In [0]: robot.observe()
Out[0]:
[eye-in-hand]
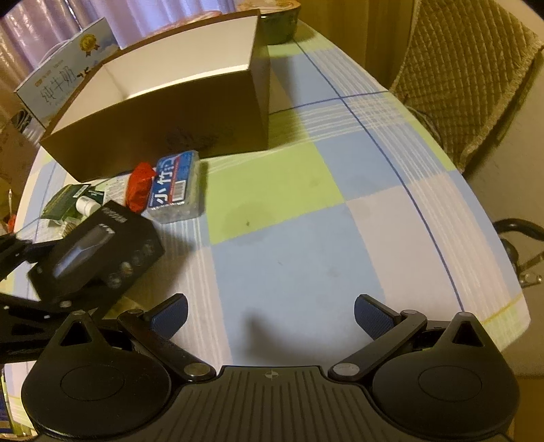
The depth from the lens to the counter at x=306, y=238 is 253mm.
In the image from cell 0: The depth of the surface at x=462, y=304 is 195mm.
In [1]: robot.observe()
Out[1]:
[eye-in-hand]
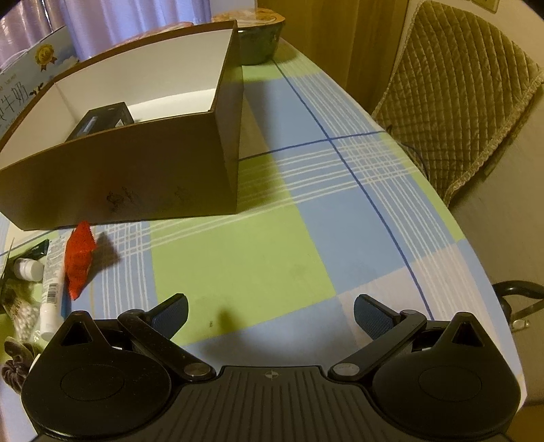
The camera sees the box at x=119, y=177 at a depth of 183mm.
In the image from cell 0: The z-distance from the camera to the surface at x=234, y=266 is 252mm.
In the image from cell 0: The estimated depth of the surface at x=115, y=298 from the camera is 193mm.
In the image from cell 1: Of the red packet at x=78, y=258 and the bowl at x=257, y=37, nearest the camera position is the red packet.
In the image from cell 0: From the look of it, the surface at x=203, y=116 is 257mm from the camera.
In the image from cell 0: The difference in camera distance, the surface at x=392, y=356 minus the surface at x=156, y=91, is -154mm.
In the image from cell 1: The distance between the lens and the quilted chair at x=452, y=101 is 488mm.
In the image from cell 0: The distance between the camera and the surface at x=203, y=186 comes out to 302mm.
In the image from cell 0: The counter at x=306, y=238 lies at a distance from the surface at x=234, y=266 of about 77mm.
